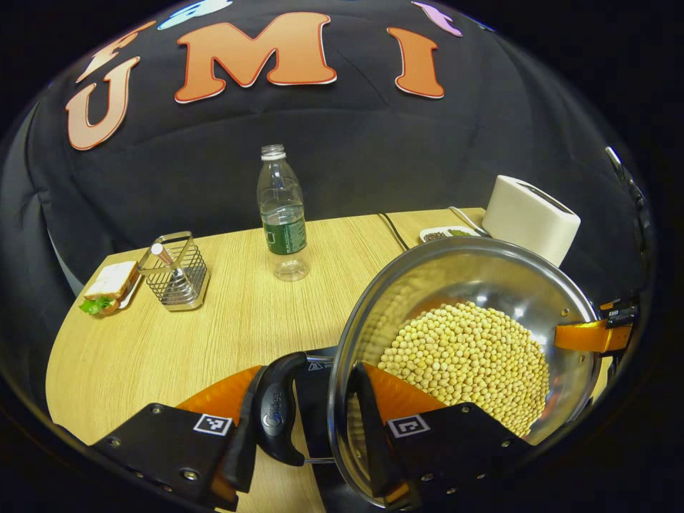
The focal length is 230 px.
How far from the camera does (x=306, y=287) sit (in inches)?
11.46

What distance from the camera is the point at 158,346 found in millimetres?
183

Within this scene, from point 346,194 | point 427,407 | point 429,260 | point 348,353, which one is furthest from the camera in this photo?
point 346,194

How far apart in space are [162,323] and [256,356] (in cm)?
14.6

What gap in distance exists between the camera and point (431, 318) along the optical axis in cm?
19.9

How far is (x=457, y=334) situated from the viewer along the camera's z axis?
0.18m

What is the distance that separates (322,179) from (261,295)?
0.37 metres

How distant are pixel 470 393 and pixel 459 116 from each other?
69.3cm

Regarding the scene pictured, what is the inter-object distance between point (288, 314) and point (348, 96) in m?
0.51

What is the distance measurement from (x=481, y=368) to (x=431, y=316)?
8.0 centimetres

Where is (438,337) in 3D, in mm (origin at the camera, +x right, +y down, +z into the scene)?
(92, 83, 184)

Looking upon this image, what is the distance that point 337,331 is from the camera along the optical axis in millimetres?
236

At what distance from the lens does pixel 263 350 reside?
20.9cm

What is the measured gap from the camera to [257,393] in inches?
3.53

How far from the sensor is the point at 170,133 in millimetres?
317

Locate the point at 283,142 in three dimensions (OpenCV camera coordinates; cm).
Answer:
(-11.9, -28.7, 42.8)

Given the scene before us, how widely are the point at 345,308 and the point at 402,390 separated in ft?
0.56

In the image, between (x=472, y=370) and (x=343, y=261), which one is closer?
(x=472, y=370)

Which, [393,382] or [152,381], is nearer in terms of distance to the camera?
[393,382]

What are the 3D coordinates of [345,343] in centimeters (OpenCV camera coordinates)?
(0.3, 5.4, 11.6)

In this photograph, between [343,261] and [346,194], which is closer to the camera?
[343,261]

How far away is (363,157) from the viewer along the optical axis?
1.641ft

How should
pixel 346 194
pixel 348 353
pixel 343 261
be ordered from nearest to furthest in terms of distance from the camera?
1. pixel 348 353
2. pixel 343 261
3. pixel 346 194
